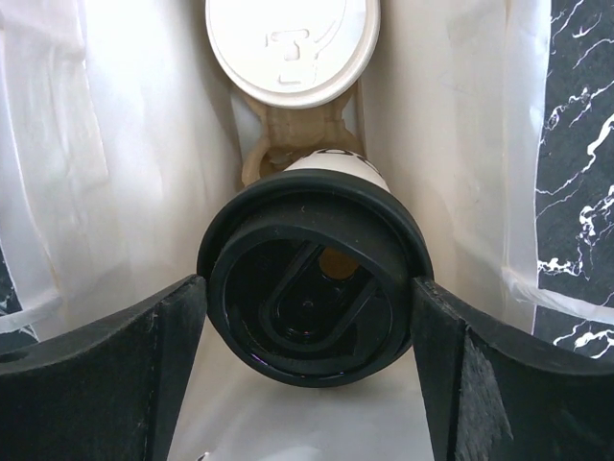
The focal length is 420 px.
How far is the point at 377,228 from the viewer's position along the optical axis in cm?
13.5

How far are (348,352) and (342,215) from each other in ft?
0.169

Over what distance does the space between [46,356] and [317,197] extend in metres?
0.085

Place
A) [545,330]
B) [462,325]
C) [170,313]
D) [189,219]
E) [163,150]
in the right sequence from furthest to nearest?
[545,330]
[189,219]
[163,150]
[170,313]
[462,325]

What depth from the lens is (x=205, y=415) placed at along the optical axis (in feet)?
0.542

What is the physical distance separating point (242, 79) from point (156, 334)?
151 millimetres

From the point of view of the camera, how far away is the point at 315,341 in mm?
149

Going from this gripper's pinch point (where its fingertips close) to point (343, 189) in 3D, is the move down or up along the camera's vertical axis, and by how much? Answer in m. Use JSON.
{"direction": "up", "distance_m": 0.032}

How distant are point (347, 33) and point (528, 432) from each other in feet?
0.629

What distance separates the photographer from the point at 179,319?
0.126 meters

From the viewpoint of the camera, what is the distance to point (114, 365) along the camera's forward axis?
87 mm

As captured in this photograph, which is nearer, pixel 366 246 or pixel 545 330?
pixel 366 246

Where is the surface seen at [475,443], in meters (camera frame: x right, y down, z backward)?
(0.035, 0.044, -0.084)

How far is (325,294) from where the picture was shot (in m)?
0.147

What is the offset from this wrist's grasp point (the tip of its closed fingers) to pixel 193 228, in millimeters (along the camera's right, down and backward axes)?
(-57, -20, -68)

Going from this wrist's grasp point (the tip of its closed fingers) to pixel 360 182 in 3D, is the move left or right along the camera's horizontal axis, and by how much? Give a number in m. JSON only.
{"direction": "right", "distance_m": 0.018}

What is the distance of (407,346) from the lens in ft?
0.472

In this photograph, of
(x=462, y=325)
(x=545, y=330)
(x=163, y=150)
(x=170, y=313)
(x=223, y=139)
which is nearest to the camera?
(x=462, y=325)

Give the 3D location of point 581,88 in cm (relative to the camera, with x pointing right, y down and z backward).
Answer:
(24.0, -12.4, -35.1)

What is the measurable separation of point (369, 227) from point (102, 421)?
88mm

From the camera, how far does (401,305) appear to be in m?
0.134

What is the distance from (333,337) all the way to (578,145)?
13.49 inches

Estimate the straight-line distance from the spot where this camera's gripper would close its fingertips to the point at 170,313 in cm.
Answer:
4.9

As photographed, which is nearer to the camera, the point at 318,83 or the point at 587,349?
the point at 318,83

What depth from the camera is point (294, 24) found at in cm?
20.5

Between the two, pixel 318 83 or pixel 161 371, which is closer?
pixel 161 371

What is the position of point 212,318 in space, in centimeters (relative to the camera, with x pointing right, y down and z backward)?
(-3.3, 3.1, -14.7)
